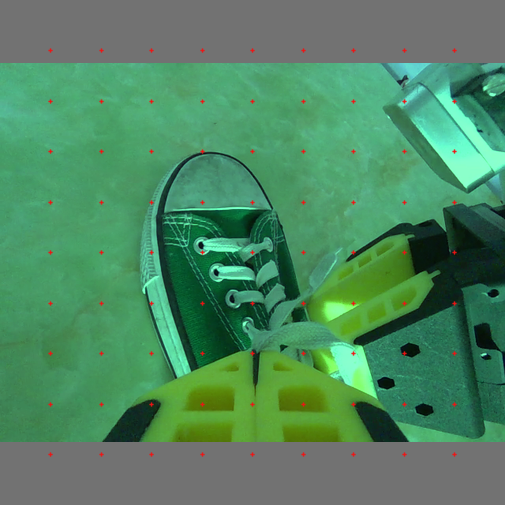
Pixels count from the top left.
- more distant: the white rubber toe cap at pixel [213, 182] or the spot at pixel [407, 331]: white rubber toe cap at pixel [213, 182]
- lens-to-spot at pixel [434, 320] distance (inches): 3.9
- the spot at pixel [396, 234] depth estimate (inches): 6.3
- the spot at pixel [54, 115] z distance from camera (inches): 8.1
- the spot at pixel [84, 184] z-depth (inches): 7.6
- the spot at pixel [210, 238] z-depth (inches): 6.8
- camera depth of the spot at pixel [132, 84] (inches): 10.0
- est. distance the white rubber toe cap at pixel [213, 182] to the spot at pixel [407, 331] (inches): 5.2
